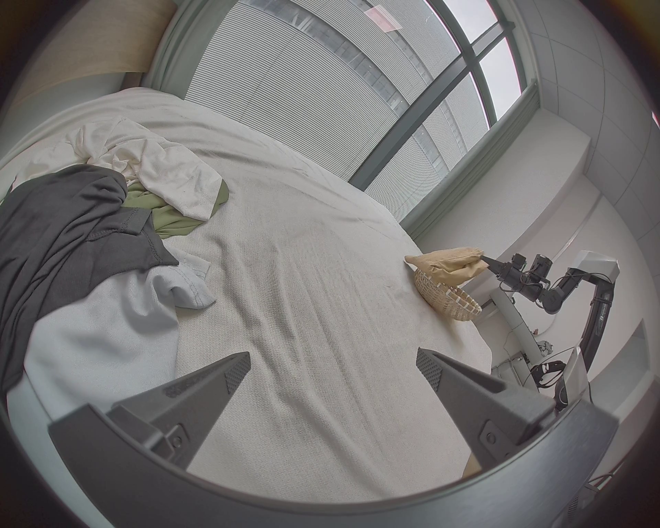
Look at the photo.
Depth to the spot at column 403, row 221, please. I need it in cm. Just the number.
177.6
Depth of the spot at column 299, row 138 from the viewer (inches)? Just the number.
40.0
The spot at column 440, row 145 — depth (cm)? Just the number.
123.6
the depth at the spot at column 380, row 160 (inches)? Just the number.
48.6
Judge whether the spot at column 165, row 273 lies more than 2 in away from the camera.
Yep.
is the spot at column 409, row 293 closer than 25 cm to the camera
Nope.
